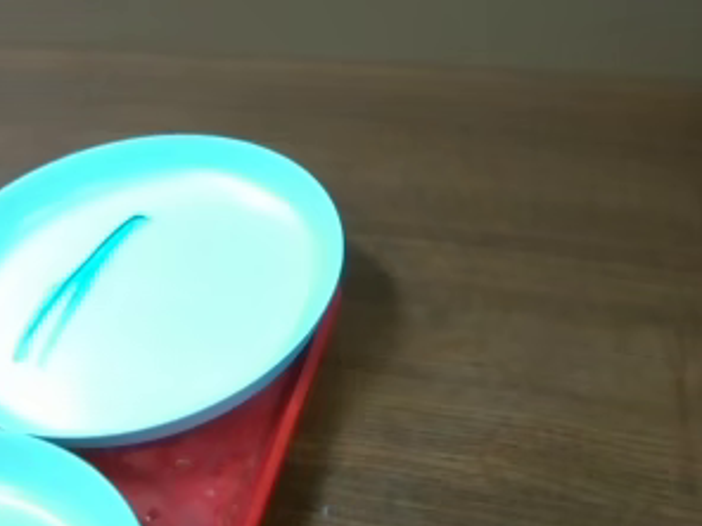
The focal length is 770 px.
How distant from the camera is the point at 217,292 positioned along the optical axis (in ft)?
1.138

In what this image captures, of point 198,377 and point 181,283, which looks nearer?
point 198,377

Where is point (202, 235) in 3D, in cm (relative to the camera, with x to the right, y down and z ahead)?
(-7.2, -1.3, 37.3)

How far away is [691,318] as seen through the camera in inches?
13.55

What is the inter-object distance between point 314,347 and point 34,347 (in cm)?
11.9

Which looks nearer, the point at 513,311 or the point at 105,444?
the point at 105,444

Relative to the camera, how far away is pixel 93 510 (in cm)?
25.1

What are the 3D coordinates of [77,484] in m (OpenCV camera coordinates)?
(-0.090, 0.073, 0.255)

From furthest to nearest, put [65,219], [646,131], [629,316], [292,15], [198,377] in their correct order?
[292,15]
[646,131]
[65,219]
[629,316]
[198,377]

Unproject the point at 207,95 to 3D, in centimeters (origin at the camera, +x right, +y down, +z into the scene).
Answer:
(-10.3, -12.0, 55.0)

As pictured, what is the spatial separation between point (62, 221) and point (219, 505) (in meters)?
0.181

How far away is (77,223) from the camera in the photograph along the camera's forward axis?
14.92 inches

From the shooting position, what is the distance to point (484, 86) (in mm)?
550

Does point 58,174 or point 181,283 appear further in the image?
point 58,174

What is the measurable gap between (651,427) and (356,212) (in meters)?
0.193

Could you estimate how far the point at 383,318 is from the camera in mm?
350

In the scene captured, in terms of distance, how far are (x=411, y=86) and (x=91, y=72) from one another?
24.7 centimetres

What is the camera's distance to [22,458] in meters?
0.264

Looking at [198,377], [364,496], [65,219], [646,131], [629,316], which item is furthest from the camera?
[646,131]

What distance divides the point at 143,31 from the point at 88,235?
0.972 feet

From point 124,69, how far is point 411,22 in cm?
22.4

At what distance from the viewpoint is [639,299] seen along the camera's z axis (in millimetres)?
356

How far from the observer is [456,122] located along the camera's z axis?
1.660 feet
